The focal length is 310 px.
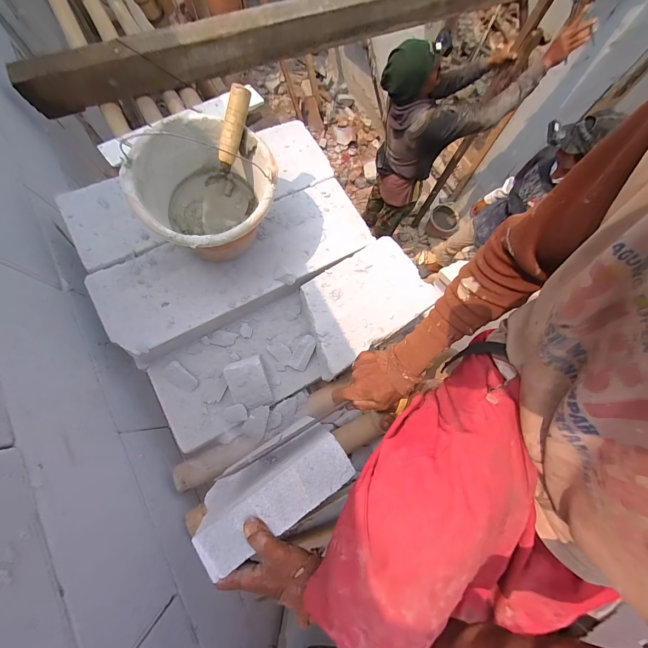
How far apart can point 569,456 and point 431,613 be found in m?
0.183

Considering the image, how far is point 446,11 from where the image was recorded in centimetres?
110.8

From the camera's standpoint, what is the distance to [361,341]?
0.631 m

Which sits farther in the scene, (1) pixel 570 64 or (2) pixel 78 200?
(1) pixel 570 64

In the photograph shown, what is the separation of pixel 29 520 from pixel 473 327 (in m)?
0.570

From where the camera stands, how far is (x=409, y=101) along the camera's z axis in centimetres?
166.2

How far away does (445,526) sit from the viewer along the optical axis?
0.897 ft

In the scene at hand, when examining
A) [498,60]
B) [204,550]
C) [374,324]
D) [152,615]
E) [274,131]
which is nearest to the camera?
[204,550]

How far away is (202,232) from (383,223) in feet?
6.952

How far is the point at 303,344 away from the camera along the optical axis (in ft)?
2.149

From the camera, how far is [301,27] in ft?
3.163

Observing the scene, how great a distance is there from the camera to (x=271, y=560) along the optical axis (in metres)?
0.340

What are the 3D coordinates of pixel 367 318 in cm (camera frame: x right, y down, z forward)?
(9.2, -1.2, 65.1)

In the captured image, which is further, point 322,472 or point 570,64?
point 570,64

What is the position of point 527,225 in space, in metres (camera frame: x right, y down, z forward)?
(0.195, -0.094, 0.292)

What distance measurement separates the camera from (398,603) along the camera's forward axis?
0.818 ft

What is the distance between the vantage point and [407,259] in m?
0.705

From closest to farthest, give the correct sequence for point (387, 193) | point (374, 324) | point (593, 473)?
point (593, 473)
point (374, 324)
point (387, 193)

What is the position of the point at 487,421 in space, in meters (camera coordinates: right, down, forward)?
(0.176, 0.105, 0.330)

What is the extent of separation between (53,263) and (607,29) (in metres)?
2.395

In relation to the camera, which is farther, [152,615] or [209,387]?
[209,387]

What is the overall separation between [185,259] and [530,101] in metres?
2.316

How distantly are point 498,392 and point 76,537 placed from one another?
24.44 inches
